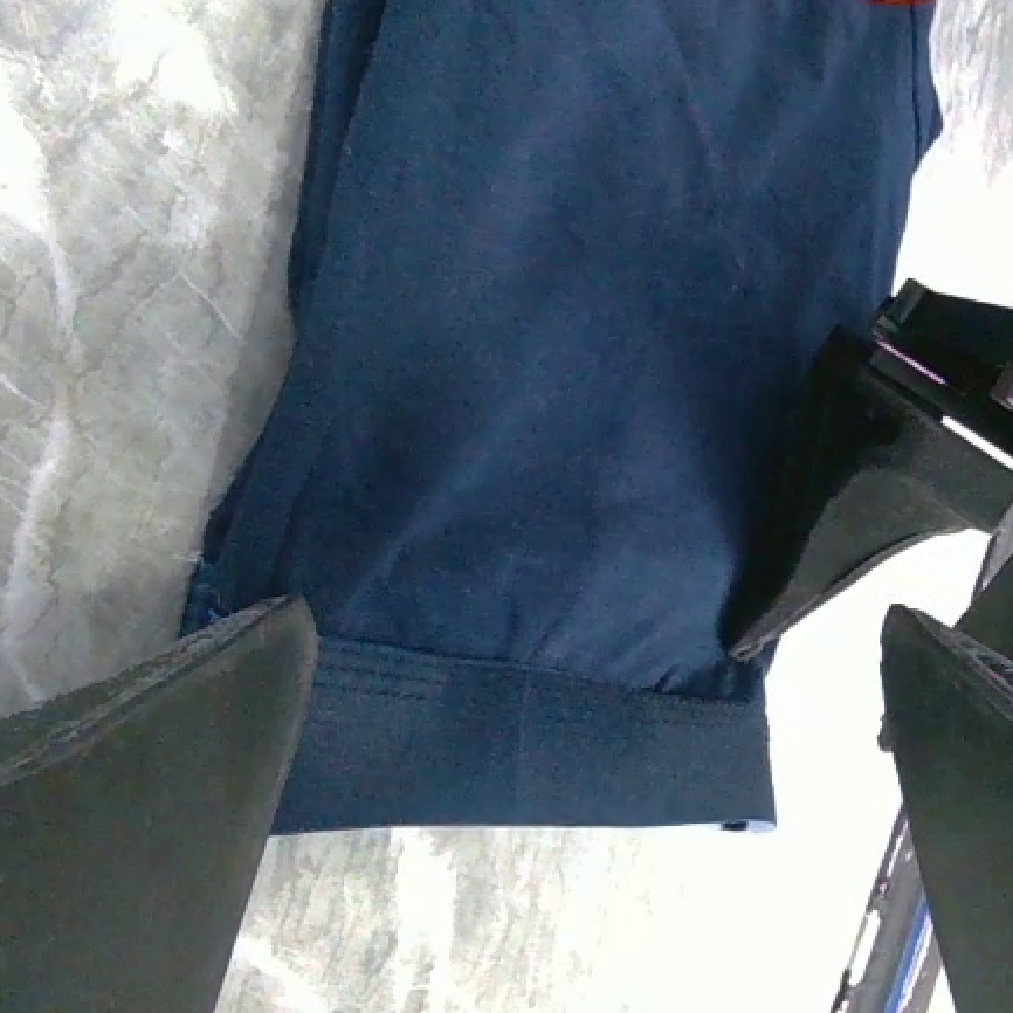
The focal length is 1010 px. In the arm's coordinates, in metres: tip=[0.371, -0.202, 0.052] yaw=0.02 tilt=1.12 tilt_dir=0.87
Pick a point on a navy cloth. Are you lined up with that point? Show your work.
Navy cloth: pixel (621, 136)
Where the gripper would land if lowered straight down: (408, 587)
Error right in the image ≈ 0.049 m
Error up in the image ≈ 0.081 m
Image right, in the arm's axes = (cos(yaw), sin(yaw)) = (cos(0.02), sin(0.02)) = (1.000, 0.020)
Image up, in the arm's axes = (-sin(yaw), cos(yaw)) = (-0.020, 1.000)
Move = error right × image right + error up × image up = 0.049 × (1.000, 0.020) + 0.081 × (-0.020, 1.000) = (0.047, 0.082) m
Target = tip + move = (0.371, -0.202) + (0.047, 0.082) = (0.418, -0.120) m
Distance to move = √(0.047² + 0.082²) = 0.095 m
Lined up (within 0.02 m)? 0.095 ≥ 0.02, so no
